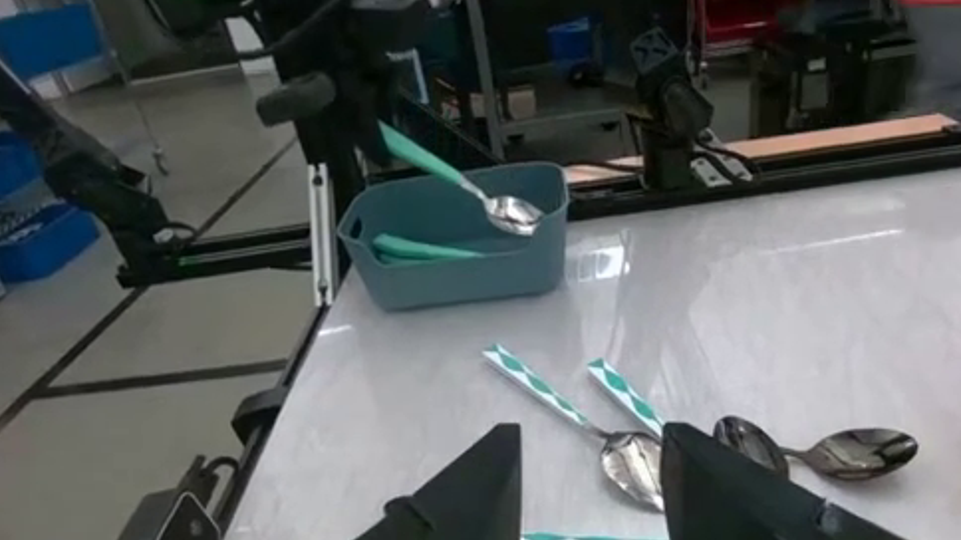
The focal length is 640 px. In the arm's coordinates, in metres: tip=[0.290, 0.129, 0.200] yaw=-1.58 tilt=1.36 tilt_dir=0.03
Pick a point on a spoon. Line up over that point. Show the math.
Spoon: pixel (632, 449)
Going straight down, the gripper lands: below the image
Error right in the image ≈ 0.016 m
Error up in the image ≈ 0.208 m
Image right, in the arm's axes = (cos(yaw), sin(yaw)) = (cos(-1.58), sin(-1.58)) = (-0.009, -1.000)
Image up, in the arm's axes = (-sin(yaw), cos(yaw)) = (1.000, -0.009)
Move = error right × image right + error up × image up = 0.016 × (-0.009, -1.000) + 0.208 × (1.000, -0.009) = (0.208, -0.018) m
Goal = tip + move = (0.290, 0.129) + (0.208, -0.018) = (0.498, 0.111) m
Distance to move = √(0.208² + (-0.018)²) = 0.209 m
Already lined up (within 0.02 m)? 0.209 ≥ 0.02, so no
